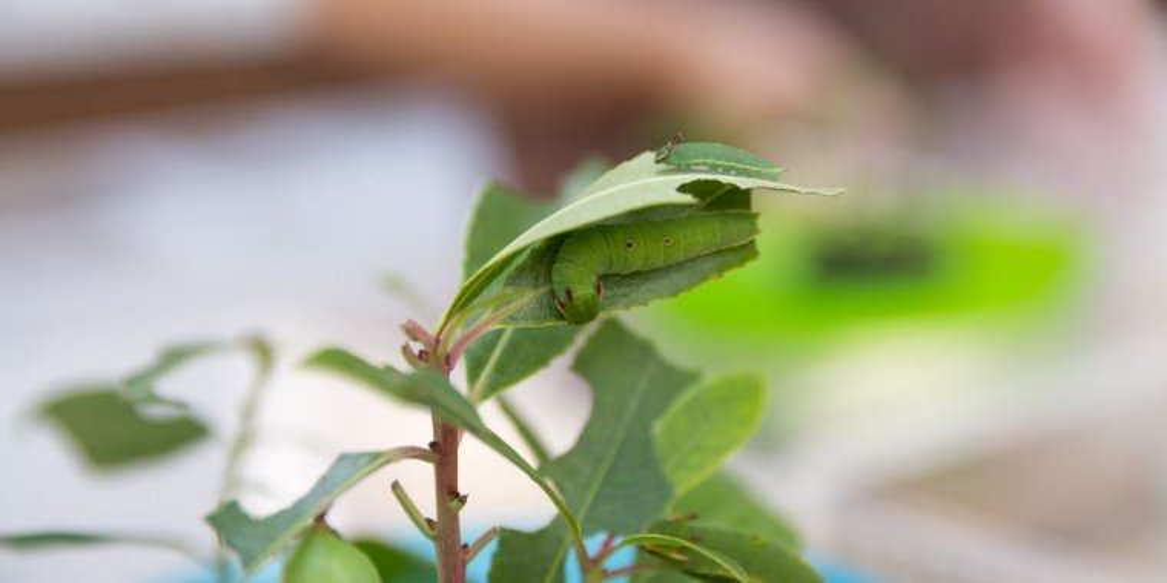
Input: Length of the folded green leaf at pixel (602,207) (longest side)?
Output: Approx. 78 mm.
